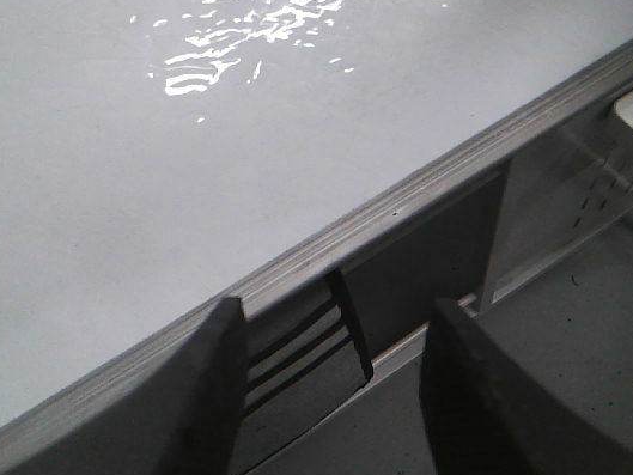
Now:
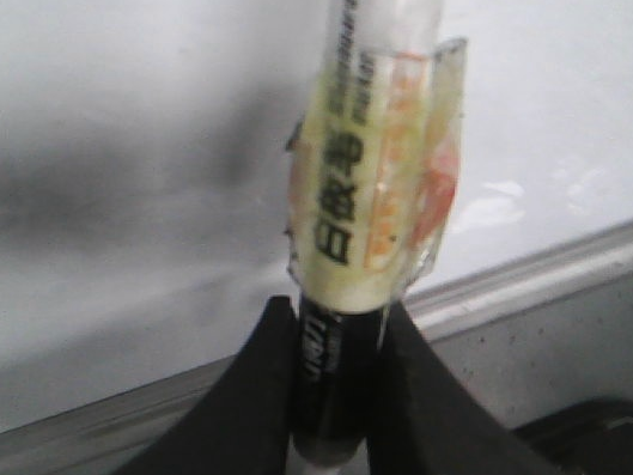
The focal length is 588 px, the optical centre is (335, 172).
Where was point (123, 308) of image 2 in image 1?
[86, 291]
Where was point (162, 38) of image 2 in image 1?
[79, 120]
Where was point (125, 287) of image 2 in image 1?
[85, 275]
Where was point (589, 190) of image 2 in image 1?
[354, 169]
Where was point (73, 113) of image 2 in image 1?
[41, 166]
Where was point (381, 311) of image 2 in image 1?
on the gripper
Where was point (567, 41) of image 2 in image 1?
[294, 85]
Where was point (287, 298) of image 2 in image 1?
on the gripper
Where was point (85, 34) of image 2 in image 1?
[42, 124]
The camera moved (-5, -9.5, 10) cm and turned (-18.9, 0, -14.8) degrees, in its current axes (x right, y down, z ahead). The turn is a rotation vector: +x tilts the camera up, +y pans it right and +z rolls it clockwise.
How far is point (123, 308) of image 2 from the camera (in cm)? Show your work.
In image 1: (86, 291)
Lens distortion: small
Corrected for the turn = (86, 291) rotated by (18.9, 0, 14.8) degrees = (87, 29)
Disparity in y = 29 - 308 = -279 px
Pixels from centre = 29 - 172 = -143 px
Depth = (focal length × move down - pixels from centre × move ahead) / disparity = (588 × (-9.5) - (-143) × 10) / (-279) = (-5586 - (-1430)) / (-279) = -4156 / (-279) = 14.9 cm
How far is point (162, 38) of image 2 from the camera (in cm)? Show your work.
In image 1: (79, 120)
Lens distortion: small
Corrected for the turn = (79, 120) rotated by (18.9, 0, 14.8) degrees = (102, -161)
Disparity in y = -161 - 38 = -199 px
Pixels from centre = -161 - 172 = -333 px
Depth = (focal length × move down - pixels from centre × move ahead) / disparity = (588 × (-9.5) - (-333) × 10) / (-199) = (-5586 - (-3330)) / (-199) = -2256 / (-199) = 11.3 cm
